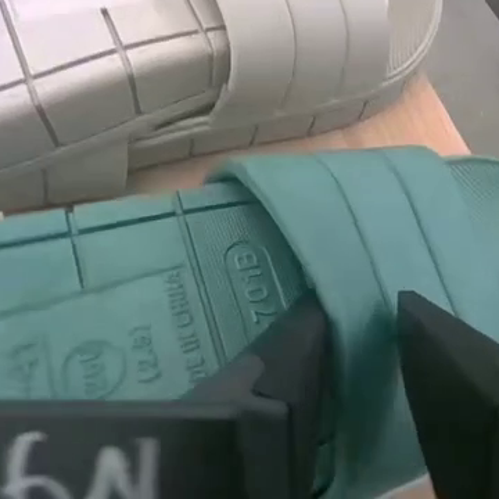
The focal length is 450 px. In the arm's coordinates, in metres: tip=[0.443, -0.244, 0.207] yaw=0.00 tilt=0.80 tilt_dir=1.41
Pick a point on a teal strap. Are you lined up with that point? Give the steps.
Teal strap: at (351, 208)
Where the gripper would land if lowered straight down: (358, 325)
Offset right in the image ≈ -0.003 m
Offset up in the image ≈ 0.029 m
Image right, in the arm's axes = (cos(yaw), sin(yaw)) = (cos(0.00), sin(0.00)) = (1.000, 0.000)
Image up, in the arm's axes = (-sin(yaw), cos(yaw)) = (0.000, 1.000)
Move = offset right × image right + offset up × image up = -0.003 × (1.000, 0.000) + 0.029 × (0.000, 1.000) = (-0.003, 0.029) m
New position = tip + move = (0.443, -0.244) + (-0.003, 0.029) = (0.440, -0.215) m
Distance to move = √((-0.003)² + 0.029²) = 0.029 m
Lined up (within 0.02 m)? 0.029 ≥ 0.02, so no
